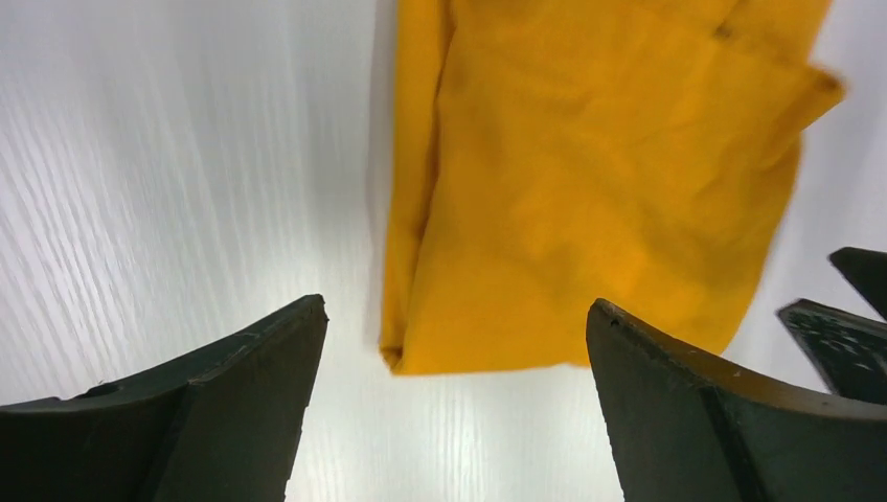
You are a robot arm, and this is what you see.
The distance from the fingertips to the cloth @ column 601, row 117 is 138 millimetres.
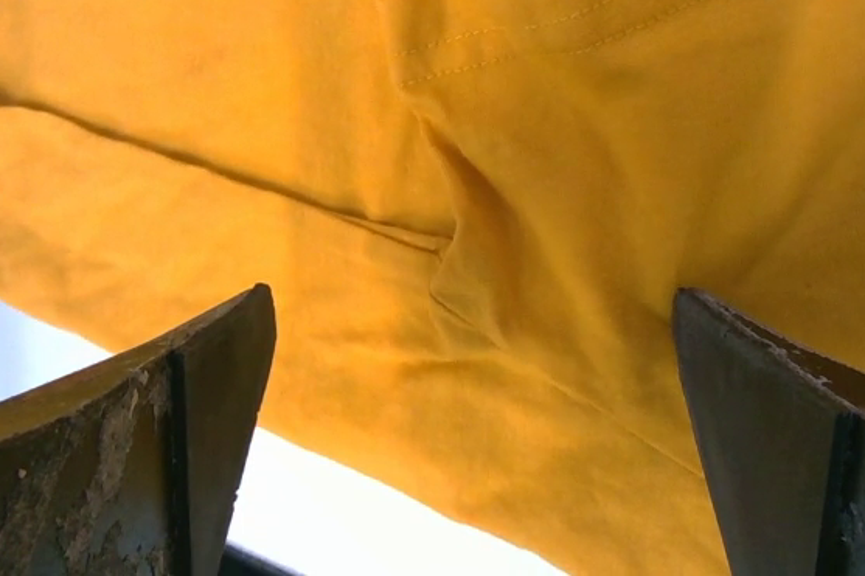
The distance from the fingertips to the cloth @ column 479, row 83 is 50 millimetres.
